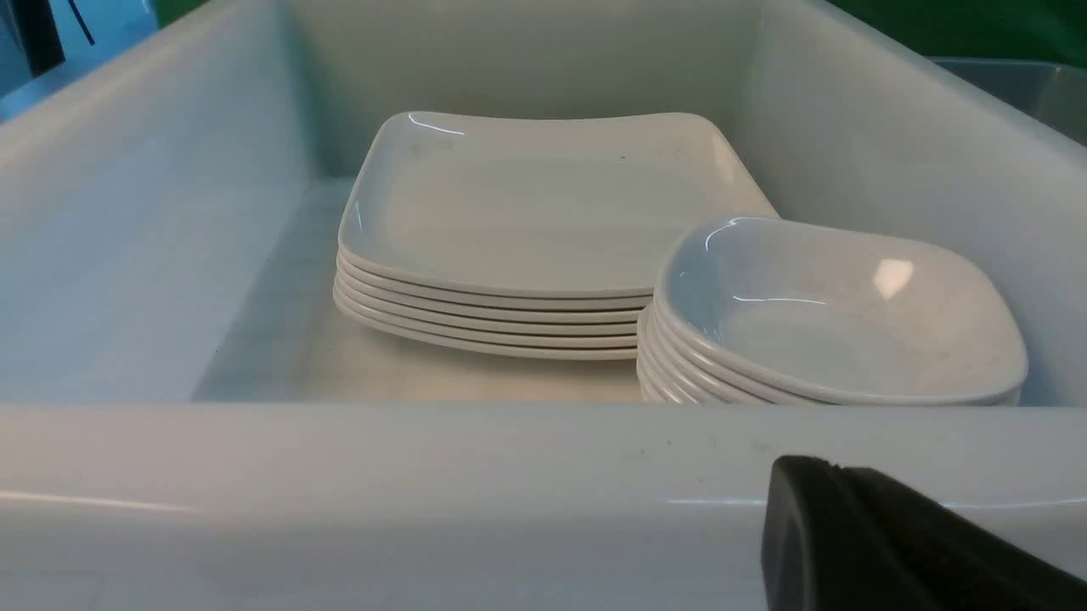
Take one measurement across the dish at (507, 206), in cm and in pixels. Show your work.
Actual size ≈ 23.2 cm
Edges: (347, 204), (770, 206)
Apparent size = √((770 - 347)² + (206 - 204)²) = 423 px
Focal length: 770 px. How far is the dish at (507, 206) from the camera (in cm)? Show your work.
Distance = focal length × actual size / apparent size = 770 × 23.2 / 423 = 42.2 cm
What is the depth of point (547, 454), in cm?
14.1
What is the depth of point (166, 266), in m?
0.36
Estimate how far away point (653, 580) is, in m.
0.14
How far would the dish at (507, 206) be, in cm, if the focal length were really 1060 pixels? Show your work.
Distance = focal length × actual size / apparent size = 1060 × 23.2 / 423 = 58.1 cm
